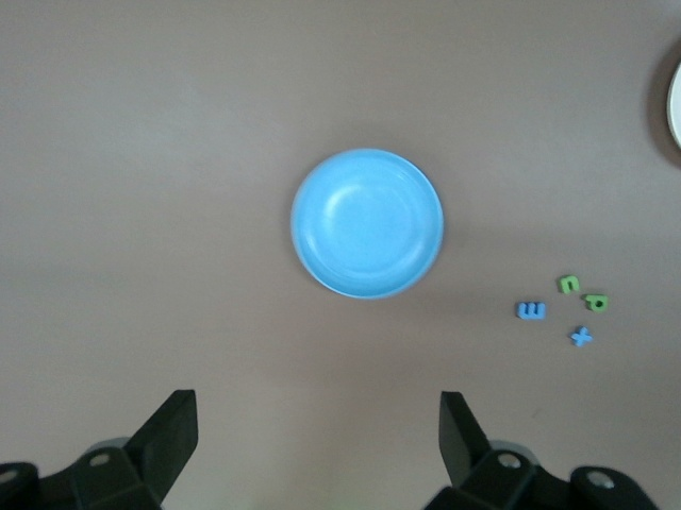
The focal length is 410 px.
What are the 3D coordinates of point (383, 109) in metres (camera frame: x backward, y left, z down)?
(-0.549, -0.053, -0.200)

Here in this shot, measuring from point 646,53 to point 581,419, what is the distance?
1.744ft

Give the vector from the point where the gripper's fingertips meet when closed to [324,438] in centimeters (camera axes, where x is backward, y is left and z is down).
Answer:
(-47.5, 2.1, 21.6)

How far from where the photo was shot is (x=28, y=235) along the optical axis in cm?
57.4

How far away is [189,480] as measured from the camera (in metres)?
0.65

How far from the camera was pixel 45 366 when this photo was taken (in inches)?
24.05

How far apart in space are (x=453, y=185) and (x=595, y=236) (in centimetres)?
21.9

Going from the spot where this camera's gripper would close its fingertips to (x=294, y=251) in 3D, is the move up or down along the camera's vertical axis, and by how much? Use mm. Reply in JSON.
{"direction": "up", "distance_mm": 74}

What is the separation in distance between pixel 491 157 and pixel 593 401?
0.41 metres

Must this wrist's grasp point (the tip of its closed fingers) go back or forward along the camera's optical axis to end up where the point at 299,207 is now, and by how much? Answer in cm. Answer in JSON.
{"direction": "forward", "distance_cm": 38.8}

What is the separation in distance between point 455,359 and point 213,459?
1.344 ft

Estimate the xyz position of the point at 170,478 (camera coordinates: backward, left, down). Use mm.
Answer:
(-128, 54, 69)

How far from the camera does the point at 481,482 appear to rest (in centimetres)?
9.6

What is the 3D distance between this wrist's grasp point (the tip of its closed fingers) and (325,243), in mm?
420

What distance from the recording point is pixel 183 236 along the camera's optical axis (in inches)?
22.76

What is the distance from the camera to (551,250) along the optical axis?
1.928 ft

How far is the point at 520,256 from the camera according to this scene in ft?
1.93

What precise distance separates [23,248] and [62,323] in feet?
0.39

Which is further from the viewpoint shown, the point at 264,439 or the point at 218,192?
the point at 264,439

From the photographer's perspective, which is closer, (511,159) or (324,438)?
(511,159)

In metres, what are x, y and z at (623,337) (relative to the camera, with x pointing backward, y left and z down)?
(-0.614, -0.419, 0.117)

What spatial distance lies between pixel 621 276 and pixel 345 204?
417 mm

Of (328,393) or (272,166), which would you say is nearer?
(272,166)

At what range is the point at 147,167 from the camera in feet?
1.84

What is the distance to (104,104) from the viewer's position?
544mm
